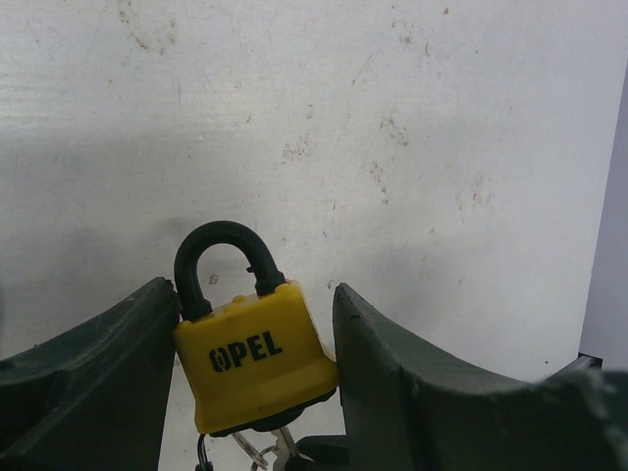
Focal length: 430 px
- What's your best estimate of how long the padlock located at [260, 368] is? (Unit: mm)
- 67 mm
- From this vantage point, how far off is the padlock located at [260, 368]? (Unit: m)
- 0.125 m
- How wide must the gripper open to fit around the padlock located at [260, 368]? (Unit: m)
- 0.041 m
